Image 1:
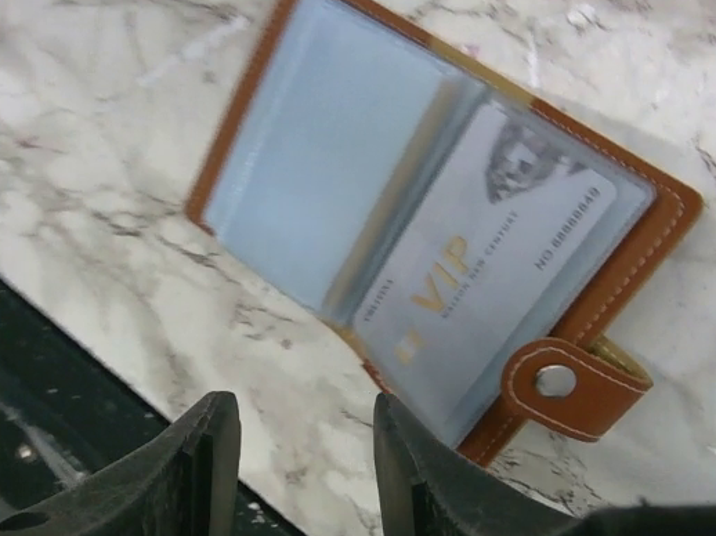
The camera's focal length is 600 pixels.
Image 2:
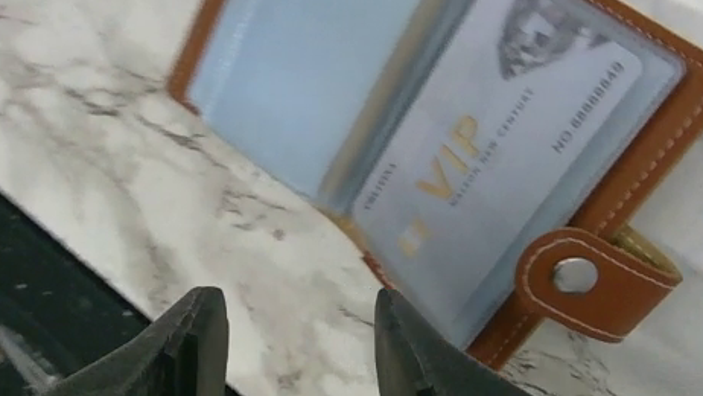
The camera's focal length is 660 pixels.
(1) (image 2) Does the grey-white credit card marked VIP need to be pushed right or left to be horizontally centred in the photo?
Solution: left
